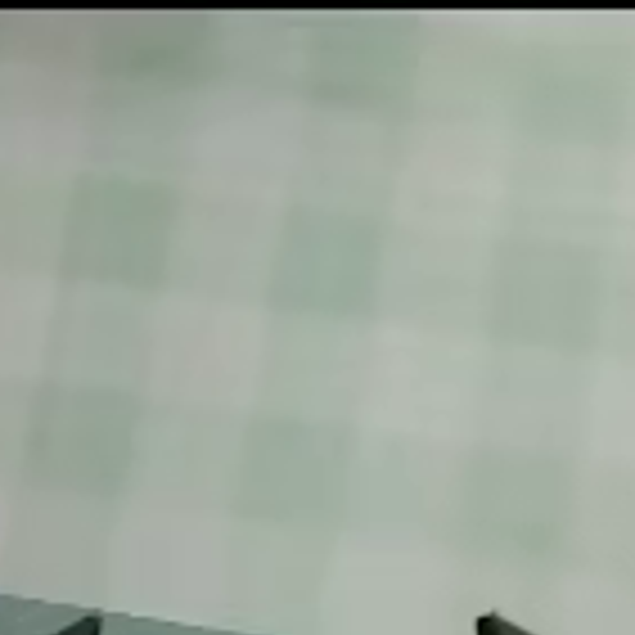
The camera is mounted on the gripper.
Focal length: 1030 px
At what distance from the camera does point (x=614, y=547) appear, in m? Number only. 0.368
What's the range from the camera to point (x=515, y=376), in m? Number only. 0.381
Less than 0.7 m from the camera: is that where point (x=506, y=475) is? Yes
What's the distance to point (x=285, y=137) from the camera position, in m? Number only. 0.400
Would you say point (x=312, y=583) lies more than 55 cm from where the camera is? No
